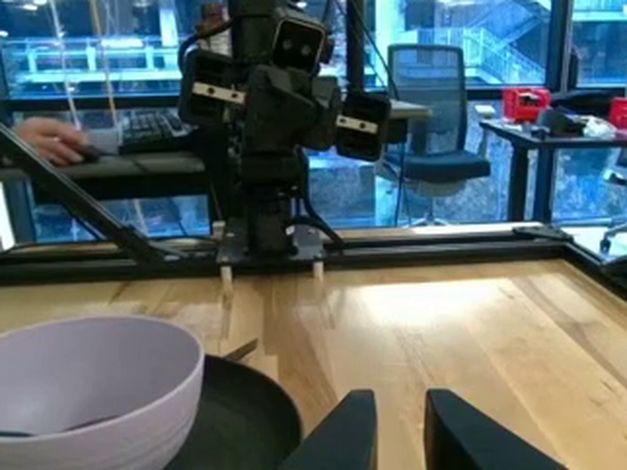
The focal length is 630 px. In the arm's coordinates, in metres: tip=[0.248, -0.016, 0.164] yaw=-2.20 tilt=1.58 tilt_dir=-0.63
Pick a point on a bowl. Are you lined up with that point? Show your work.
Bowl: at (55, 375)
Going straight down, the gripper lands: below the image
Error right in the image: about -0.198 m
Error up in the image: about 0.265 m
Image right, in the arm's axes = (cos(yaw), sin(yaw)) = (cos(-2.20), sin(-2.20)) = (-0.589, -0.808)
Image up, in the arm's axes = (-sin(yaw), cos(yaw)) = (0.808, -0.589)
Move = error right * image right + error up * image up = -0.198 * (-0.589, -0.808) + 0.265 * (0.808, -0.589) = (0.331, 0.004) m
Target = tip + move = (0.248, -0.016) + (0.331, 0.004) = (0.579, -0.012) m
Distance to move = sqrt(0.331^2 + 0.004^2) = 0.331 m
Lined up (within 0.02 m)? 0.331 >= 0.02, so no
